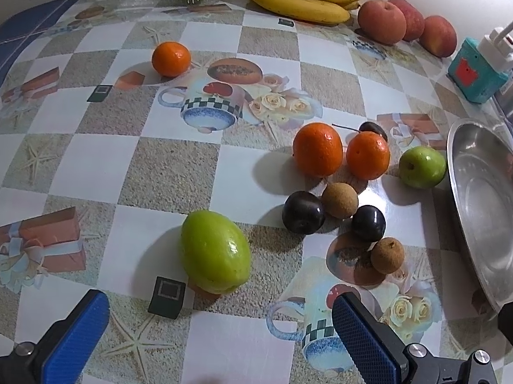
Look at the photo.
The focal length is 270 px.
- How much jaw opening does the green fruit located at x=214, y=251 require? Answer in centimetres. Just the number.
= 3.9
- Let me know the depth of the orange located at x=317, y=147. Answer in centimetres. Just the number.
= 16.5
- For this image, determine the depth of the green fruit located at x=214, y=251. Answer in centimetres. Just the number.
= 13.9
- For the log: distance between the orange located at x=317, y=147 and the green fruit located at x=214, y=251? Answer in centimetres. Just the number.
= 9.6
